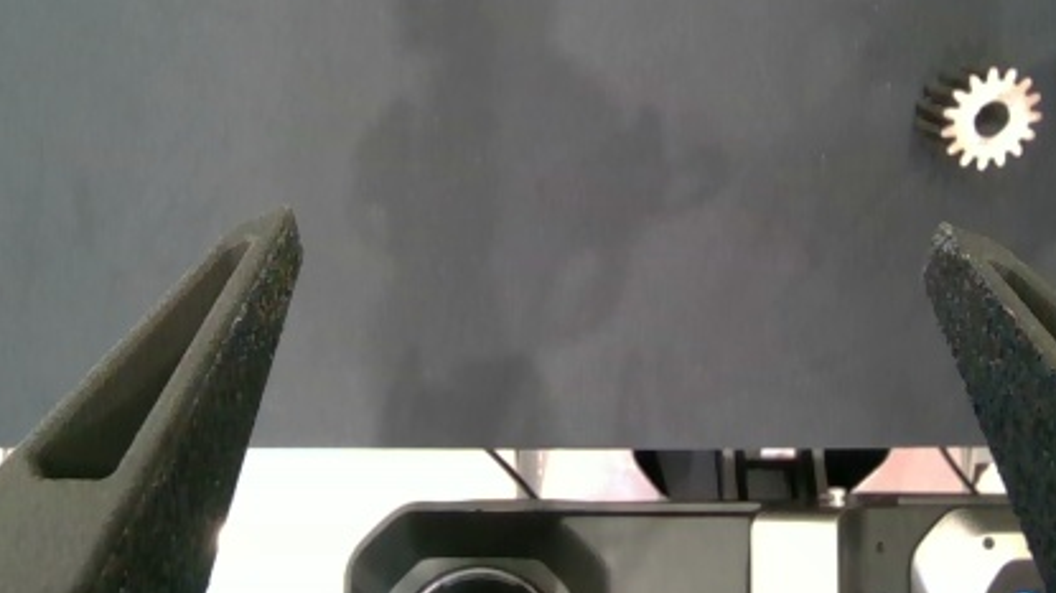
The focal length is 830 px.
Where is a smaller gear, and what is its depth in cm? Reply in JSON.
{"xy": [978, 108], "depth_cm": 34.0}
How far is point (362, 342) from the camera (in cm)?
38.8
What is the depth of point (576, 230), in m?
0.375
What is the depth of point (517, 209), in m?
0.370
